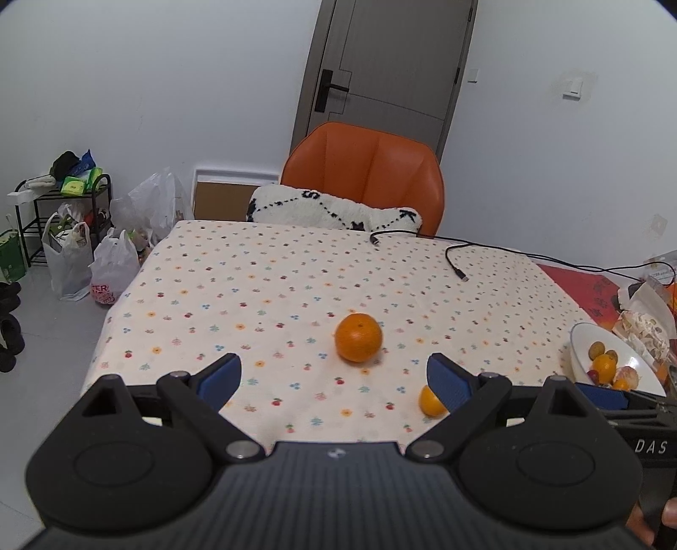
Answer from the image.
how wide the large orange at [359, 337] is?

4.1 cm

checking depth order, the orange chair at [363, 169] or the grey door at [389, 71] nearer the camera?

the orange chair

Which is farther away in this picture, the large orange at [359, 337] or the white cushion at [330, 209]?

the white cushion

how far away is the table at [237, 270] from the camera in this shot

35.9 cm

